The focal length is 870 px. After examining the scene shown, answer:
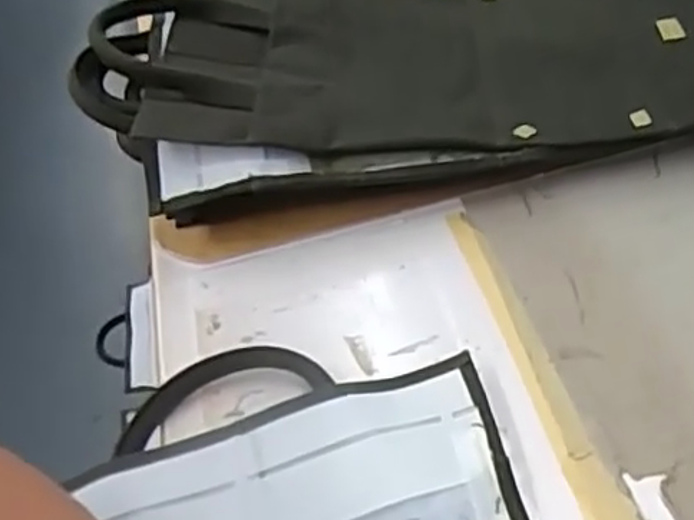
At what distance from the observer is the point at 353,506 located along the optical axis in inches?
14.84

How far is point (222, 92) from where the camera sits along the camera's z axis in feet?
1.83

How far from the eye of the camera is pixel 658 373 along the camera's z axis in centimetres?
40.6

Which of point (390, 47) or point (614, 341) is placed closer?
point (614, 341)

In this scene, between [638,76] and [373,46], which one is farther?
[373,46]

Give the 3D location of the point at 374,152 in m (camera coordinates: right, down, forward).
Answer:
(0.018, -0.063, 0.512)

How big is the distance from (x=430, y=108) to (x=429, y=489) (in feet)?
0.84

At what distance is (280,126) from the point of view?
0.53 m

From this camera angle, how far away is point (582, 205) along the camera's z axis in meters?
0.51

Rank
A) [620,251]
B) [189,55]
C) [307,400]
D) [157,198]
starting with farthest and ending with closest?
[189,55]
[157,198]
[620,251]
[307,400]

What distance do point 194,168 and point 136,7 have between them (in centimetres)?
17.5

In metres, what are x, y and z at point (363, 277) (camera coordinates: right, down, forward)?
(0.011, 0.010, 0.506)

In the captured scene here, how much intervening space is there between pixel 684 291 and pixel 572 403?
0.317 feet

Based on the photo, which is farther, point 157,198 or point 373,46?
point 373,46

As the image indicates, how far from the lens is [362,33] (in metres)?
0.64

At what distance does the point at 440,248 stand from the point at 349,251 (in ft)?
0.18

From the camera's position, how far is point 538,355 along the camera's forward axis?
0.43 meters

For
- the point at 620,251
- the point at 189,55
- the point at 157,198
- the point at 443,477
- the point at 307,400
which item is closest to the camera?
the point at 443,477

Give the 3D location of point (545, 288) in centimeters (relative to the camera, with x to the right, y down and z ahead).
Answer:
(10.9, 1.6, 46.3)

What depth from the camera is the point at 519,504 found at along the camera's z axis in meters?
0.37

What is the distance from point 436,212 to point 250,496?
0.21 metres

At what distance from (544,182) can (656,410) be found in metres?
0.19

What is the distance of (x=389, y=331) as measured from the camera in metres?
0.47
